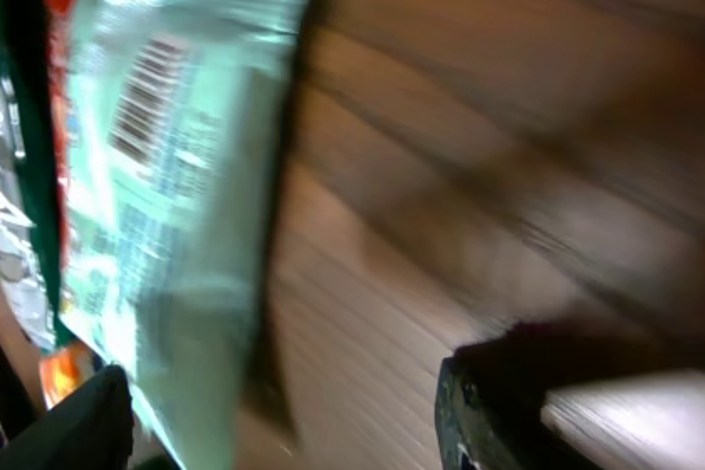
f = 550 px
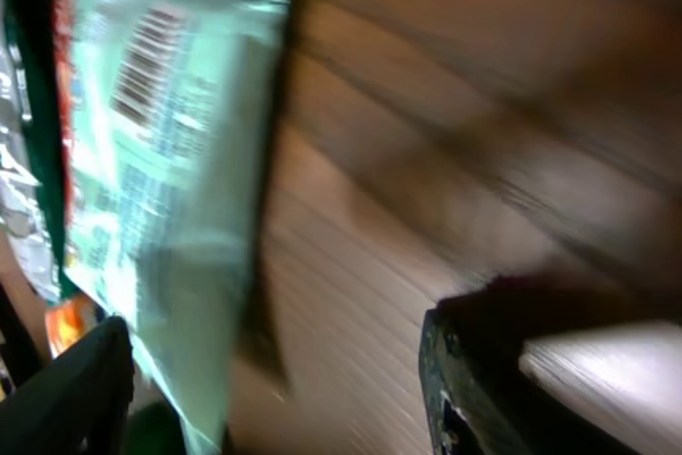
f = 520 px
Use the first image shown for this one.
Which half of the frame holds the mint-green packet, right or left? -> left
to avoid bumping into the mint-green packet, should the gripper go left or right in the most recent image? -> right
